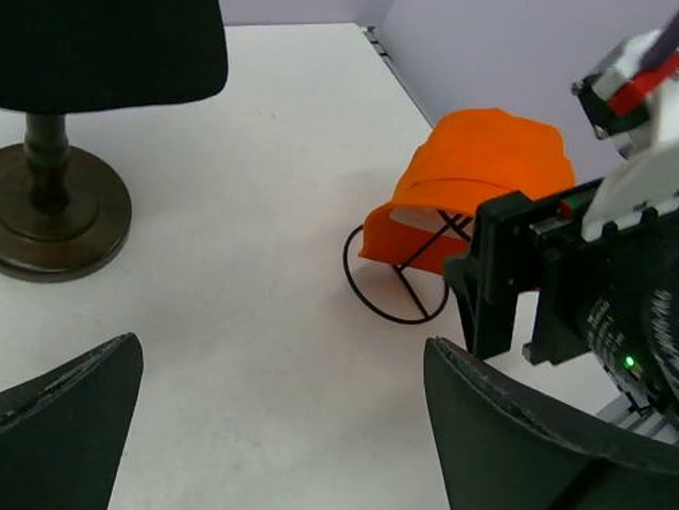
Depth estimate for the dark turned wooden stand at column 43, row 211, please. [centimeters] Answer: The camera is 47.2 cm from the dark turned wooden stand at column 43, row 211.
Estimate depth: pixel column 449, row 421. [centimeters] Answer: That's 12.6 cm.
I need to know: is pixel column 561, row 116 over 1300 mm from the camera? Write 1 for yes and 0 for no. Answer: 0
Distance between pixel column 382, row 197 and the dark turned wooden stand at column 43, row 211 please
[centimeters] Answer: Estimated: 40.9 cm.
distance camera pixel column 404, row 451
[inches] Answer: Looks like 20.8 in.
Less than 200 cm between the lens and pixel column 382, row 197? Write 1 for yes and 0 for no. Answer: 1
